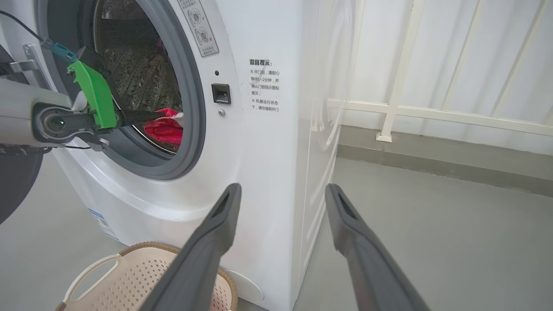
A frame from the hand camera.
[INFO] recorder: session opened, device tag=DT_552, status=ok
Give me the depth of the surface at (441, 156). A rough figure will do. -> 0.98 meters
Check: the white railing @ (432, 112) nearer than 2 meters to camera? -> Yes
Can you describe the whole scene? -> A white front-loading washing machine stands open on a grey floor, with a robot arm with a green part reaching in near some red fabric. A light-coloured basket with holes sits on the floor below the door, and a white railing runs along the wall behind. Two dark gripper fingers extend up from the bottom of the view.
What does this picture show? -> A robot arm reaches into the open drum of a white front-loading washing machine, seen from a camera with two dark gripper fingers in front of it.
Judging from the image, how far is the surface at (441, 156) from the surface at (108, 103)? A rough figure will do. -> 1.24 meters
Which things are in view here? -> Washing machine, robot arm, red fabric, basket, railing, gripper fingers
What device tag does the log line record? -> The device tag is DT_552.
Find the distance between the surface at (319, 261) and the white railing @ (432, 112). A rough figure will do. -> 0.92 meters
